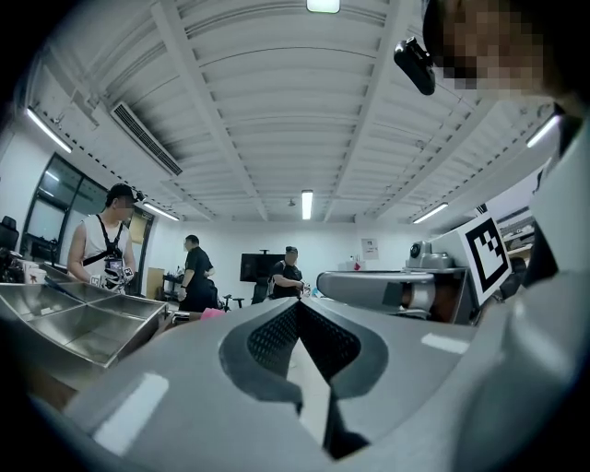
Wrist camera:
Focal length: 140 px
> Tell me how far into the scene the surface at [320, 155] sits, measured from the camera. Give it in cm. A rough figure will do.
Maybe 222 centimeters.
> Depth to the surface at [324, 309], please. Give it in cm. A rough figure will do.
Roughly 9 centimeters.
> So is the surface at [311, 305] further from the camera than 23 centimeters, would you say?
no
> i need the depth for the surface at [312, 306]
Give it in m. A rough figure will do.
I'd say 0.09 meters.
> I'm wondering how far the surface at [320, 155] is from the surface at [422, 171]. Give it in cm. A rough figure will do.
~227 centimeters
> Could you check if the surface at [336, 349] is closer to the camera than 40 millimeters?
no
